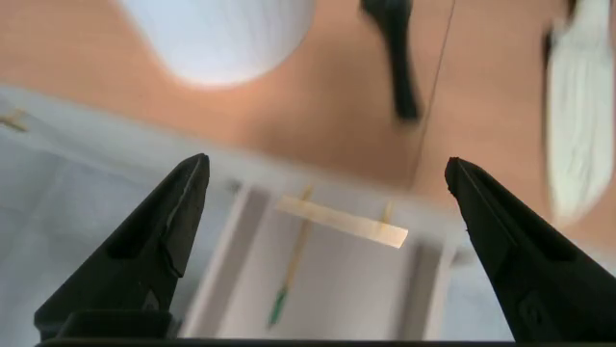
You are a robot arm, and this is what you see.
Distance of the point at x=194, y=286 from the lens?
97.9 centimetres.
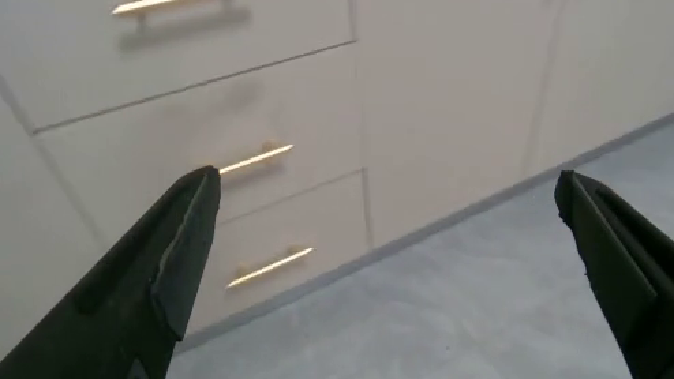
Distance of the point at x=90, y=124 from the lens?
51.7 centimetres.
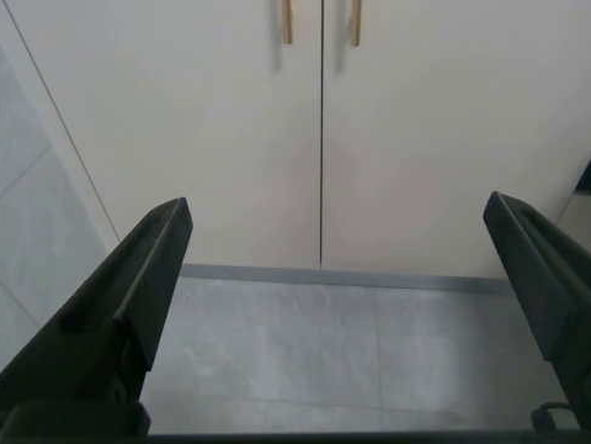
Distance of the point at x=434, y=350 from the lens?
78.5 centimetres.
